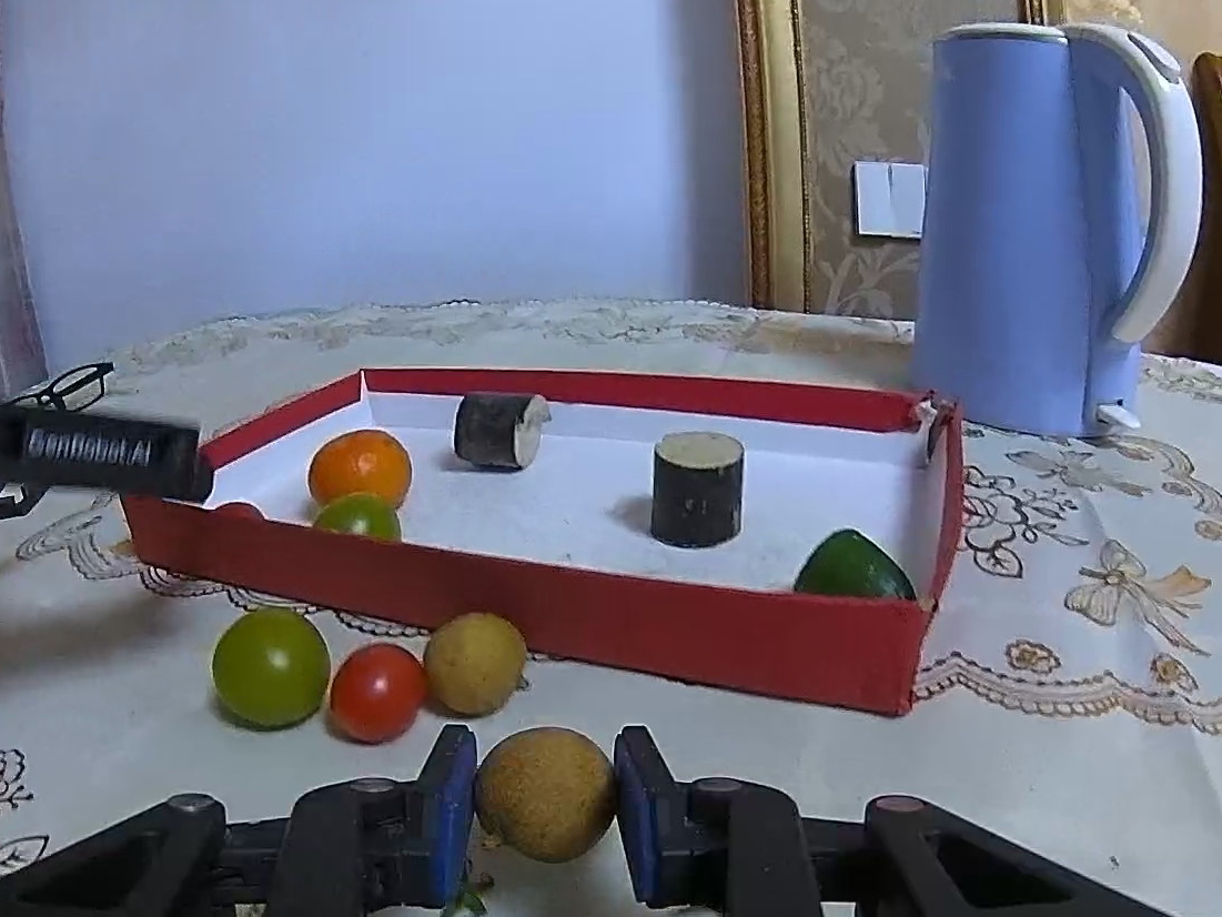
The estimated width of the tan fruit near x=476, y=664 is 29 mm.
The Euclidean distance from the green tomato near x=271, y=666 to the red tomato near x=379, y=692 measures 32 mm.
The true width of the red tomato near x=379, y=692 is 25 mm.
Measured from the camera, the farther of the blue kettle and the green tomato near x=271, y=666 is the blue kettle.
For the brown round fruit near x=545, y=794 versus the box, closer to the camera is the brown round fruit.
